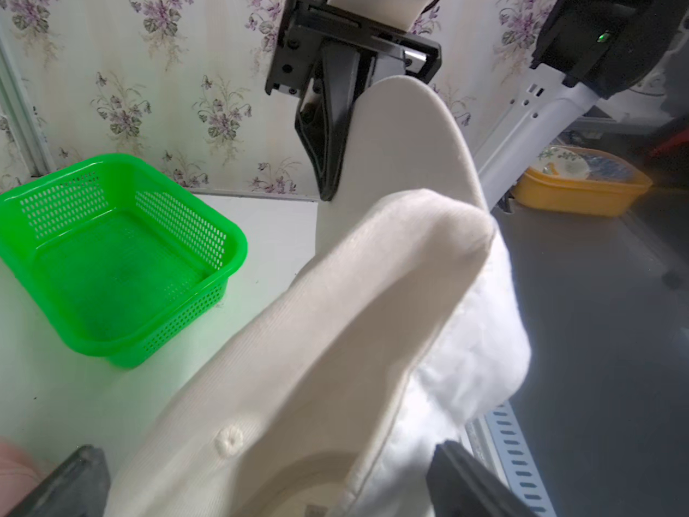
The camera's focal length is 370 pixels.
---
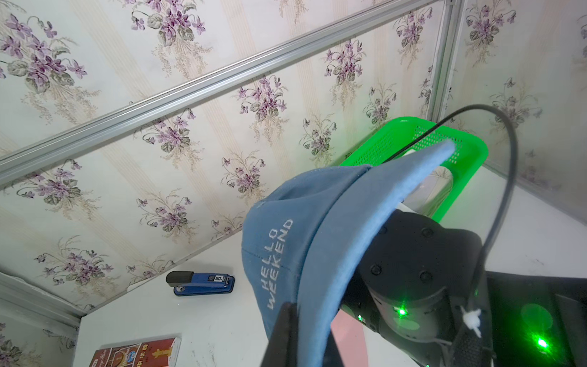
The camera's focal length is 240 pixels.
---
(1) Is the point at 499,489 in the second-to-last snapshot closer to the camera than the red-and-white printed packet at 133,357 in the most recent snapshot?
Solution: yes
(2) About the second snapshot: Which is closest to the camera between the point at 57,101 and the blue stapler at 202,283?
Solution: the point at 57,101
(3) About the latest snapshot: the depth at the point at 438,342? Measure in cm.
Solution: 14.2 cm
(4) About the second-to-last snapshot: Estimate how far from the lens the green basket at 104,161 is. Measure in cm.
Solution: 58.8 cm
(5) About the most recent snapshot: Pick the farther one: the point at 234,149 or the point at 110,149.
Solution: the point at 234,149
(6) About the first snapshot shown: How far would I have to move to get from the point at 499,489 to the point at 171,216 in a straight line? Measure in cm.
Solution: 61.7 cm
